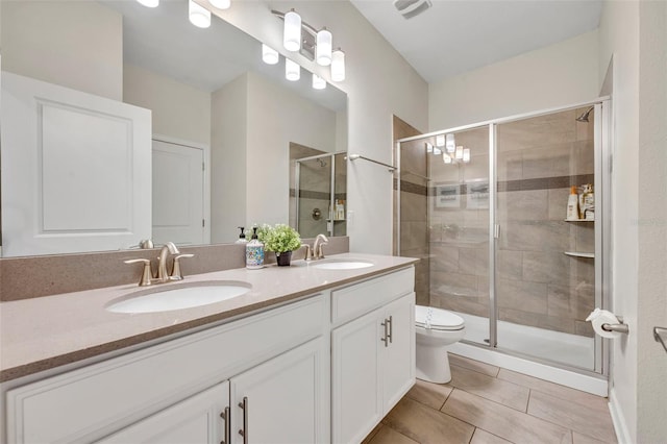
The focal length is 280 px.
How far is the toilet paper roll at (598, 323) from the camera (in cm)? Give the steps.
Edges: (586, 321), (619, 321)
True span ≈ 15.6 cm
Apparent span = 619 − 586 = 33 px
Depth = focal length × true span / apparent span = 280 × 15.6 / 33 = 132.4 cm
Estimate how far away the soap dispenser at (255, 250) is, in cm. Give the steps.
Edges: (255, 226), (255, 268)
True span ≈ 20.1 cm
Apparent span = 268 − 226 = 42 px
Depth = focal length × true span / apparent span = 280 × 20.1 / 42 = 134.0 cm
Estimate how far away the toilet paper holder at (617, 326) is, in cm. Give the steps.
Edges: (601, 326), (629, 329)
True span ≈ 12.6 cm
Apparent span = √((629 − 601)² + (329 − 326)²) = 28 px
Depth = focal length × true span / apparent span = 280 × 12.6 / 28 = 126.0 cm
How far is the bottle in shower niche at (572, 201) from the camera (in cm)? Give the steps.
Edges: (573, 185), (573, 221)
True span ≈ 29.6 cm
Apparent span = 221 − 185 = 36 px
Depth = focal length × true span / apparent span = 280 × 29.6 / 36 = 230.2 cm
